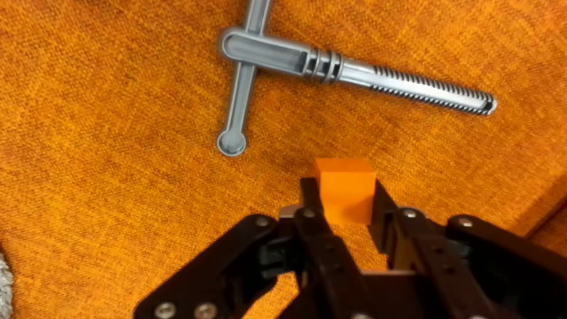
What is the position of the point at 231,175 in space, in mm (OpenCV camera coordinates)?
(-30, 8, 187)

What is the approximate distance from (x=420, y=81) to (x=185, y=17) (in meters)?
0.12

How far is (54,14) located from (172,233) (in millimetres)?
127

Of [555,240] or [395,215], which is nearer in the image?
[395,215]

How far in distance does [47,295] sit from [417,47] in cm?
26.5

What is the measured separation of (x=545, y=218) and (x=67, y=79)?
0.31 m

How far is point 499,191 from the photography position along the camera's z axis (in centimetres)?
21.4

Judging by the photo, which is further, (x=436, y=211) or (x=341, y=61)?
(x=436, y=211)

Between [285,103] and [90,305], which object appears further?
[90,305]

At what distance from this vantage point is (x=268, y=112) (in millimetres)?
174

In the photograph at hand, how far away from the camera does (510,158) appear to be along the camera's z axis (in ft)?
0.67

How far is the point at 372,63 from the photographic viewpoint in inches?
6.68

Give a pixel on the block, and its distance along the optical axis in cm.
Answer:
(347, 197), 15.0 cm

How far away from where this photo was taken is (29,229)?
0.19m

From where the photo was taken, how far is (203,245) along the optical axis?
0.20m

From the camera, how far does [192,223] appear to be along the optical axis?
197 mm

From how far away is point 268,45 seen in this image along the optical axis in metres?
0.15

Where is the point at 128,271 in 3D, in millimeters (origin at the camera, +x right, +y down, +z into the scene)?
(-98, 70, 206)
